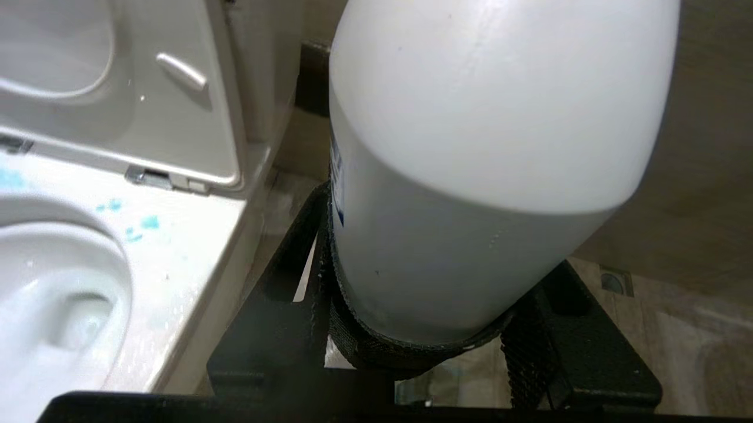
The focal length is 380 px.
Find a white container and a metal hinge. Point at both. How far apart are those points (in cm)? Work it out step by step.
White container: pixel (497, 94), depth ≈ 4.4 cm
Metal hinge: pixel (139, 175), depth ≈ 47.9 cm
Offset across the image ≈ 31.5 cm
Depth offset = 47.9 - 4.4 = 43.5 cm
Straight-line distance = sqrt(offset across the image^2 + depth offset^2) = sqrt(31.5^2 + 43.5^2) = 53.7 cm
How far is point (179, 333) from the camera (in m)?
0.415
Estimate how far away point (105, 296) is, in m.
0.574
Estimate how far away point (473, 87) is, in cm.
4.4
